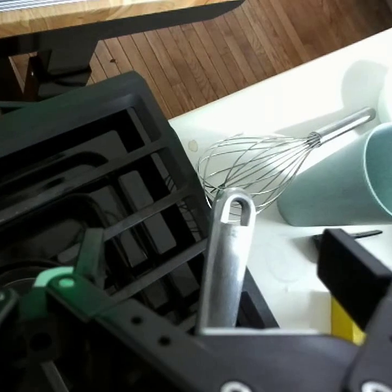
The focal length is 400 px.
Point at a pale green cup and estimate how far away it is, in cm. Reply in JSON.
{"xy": [342, 179], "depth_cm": 34.4}
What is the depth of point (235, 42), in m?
1.680
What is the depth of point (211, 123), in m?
0.436
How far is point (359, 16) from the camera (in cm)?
198.1
